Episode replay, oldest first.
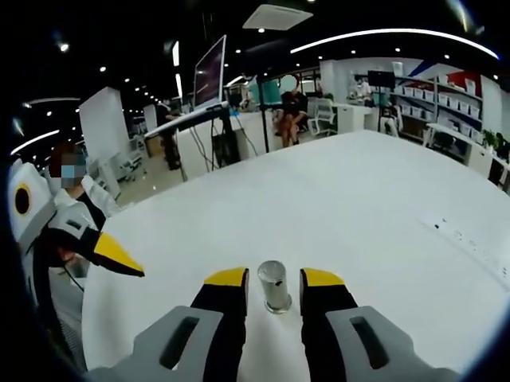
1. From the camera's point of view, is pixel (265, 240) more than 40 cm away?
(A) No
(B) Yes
A
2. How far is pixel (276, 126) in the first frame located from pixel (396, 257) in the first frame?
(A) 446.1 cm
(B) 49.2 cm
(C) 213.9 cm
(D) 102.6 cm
C
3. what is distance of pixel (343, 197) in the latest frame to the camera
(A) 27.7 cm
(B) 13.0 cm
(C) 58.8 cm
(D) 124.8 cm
A
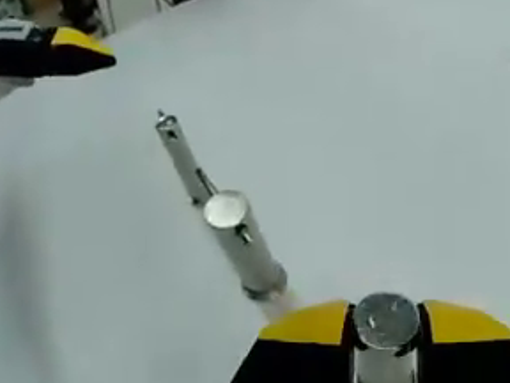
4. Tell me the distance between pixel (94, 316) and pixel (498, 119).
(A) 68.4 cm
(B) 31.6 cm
B
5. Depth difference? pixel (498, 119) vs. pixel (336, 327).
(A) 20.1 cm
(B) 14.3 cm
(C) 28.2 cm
B
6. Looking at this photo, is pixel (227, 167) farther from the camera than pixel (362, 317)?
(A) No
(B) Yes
B
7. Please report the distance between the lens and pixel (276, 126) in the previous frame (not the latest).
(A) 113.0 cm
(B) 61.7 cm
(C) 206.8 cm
C
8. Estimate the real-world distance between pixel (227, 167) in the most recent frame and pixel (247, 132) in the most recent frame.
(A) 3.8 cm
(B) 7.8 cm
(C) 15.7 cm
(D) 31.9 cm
A
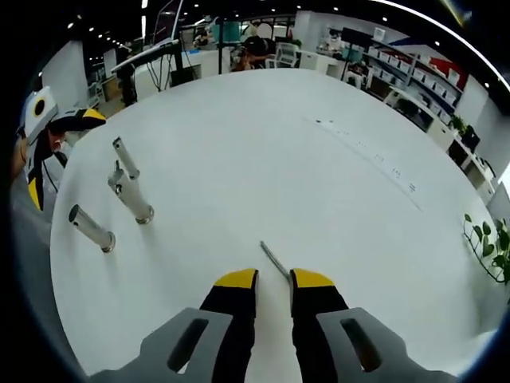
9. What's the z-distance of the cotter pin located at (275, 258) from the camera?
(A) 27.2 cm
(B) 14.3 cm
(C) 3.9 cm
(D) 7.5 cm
B
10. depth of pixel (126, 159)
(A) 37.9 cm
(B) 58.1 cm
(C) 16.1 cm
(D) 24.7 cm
C
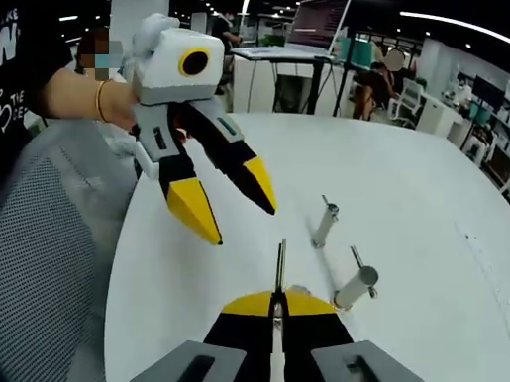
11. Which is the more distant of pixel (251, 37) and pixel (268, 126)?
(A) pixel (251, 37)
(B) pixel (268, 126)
A
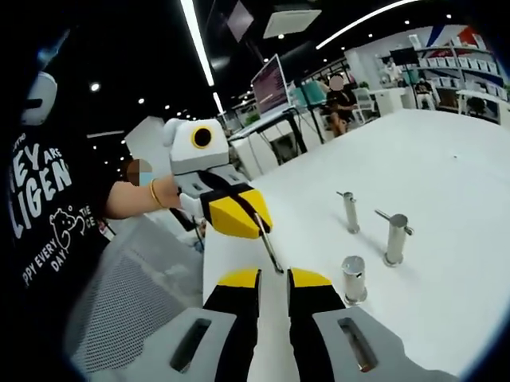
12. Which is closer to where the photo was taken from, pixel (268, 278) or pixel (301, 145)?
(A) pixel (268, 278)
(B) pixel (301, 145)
A
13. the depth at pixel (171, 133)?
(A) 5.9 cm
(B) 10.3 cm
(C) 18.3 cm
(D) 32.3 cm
C
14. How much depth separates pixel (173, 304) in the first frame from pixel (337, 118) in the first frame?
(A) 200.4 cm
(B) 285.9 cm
B
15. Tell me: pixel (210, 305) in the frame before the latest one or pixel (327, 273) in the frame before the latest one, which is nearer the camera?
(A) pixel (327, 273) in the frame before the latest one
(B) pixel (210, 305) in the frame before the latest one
B
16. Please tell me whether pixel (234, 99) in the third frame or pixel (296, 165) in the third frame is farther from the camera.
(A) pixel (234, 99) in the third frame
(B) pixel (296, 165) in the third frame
A
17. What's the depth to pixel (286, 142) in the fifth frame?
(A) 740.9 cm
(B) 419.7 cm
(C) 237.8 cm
C
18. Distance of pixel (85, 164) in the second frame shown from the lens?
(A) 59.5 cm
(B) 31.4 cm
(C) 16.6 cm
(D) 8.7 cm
B
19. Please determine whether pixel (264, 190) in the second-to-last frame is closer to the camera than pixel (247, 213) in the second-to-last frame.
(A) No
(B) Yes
B
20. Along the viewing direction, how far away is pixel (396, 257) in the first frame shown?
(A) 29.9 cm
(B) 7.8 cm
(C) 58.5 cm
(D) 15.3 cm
D
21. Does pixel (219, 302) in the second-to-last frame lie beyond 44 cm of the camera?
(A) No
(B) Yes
A
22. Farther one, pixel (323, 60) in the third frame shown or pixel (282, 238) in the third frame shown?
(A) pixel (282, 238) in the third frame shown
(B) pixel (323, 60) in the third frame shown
B
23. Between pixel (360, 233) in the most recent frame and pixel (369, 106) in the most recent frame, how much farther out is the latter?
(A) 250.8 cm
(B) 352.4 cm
A
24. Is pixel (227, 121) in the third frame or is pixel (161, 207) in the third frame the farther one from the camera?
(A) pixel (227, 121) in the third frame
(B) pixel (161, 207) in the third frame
A
